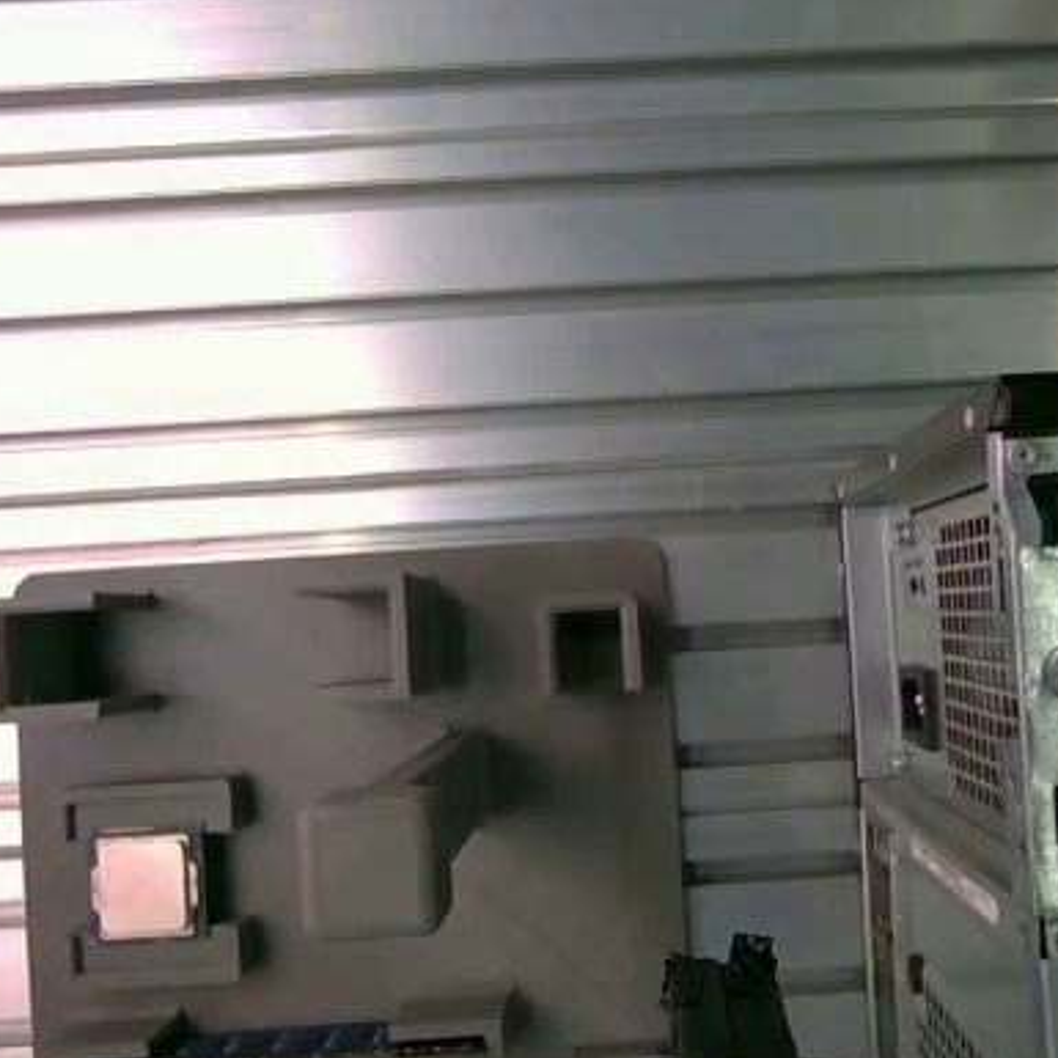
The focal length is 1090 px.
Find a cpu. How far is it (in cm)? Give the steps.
Position in the image: (147, 883)
Opposite edges: (92, 887), (201, 887)
Span in pixels = 201 − 92 = 109 px
Real span ≈ 3.5 cm
Distance = focal length × real span ÷ span in pixels = 1090 × 3.5 ÷ 109 = 35.0 cm
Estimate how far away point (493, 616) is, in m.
0.369
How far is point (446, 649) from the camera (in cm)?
36.7
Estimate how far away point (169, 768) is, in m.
0.363
